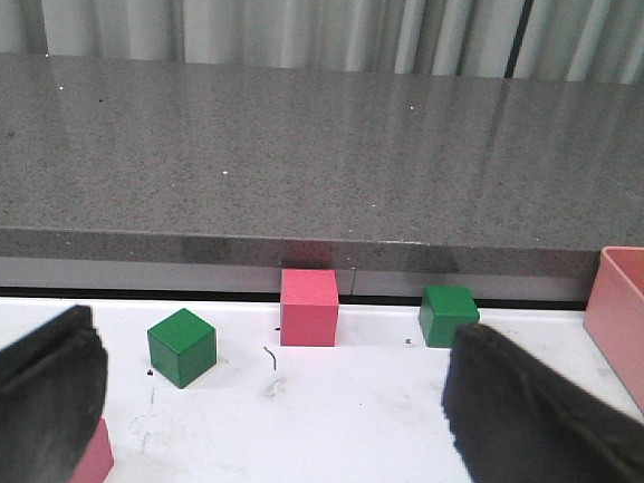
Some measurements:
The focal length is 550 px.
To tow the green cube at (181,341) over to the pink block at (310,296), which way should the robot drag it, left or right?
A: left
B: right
B: right
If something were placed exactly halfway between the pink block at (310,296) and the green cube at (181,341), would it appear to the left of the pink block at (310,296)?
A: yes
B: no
A: yes
